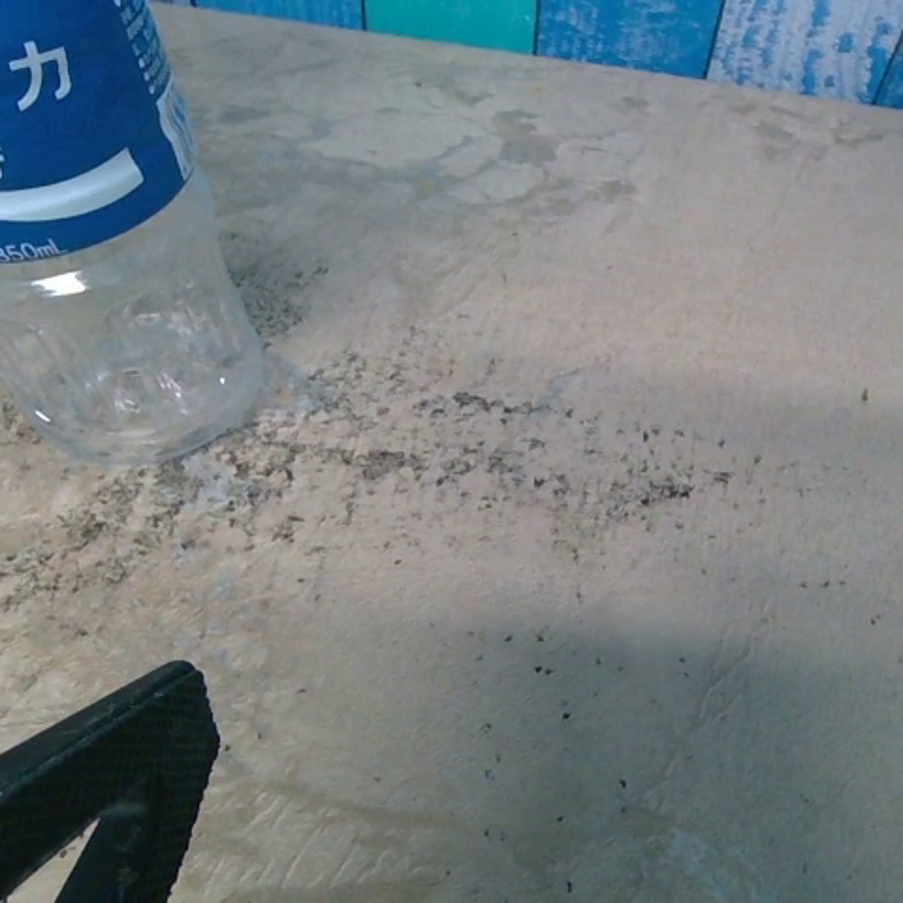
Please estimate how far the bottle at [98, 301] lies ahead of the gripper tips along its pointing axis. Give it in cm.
8.8 cm

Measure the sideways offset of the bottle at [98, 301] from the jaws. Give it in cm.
Left: 10.5 cm

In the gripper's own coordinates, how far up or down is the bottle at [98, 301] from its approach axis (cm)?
Up: 2.6 cm

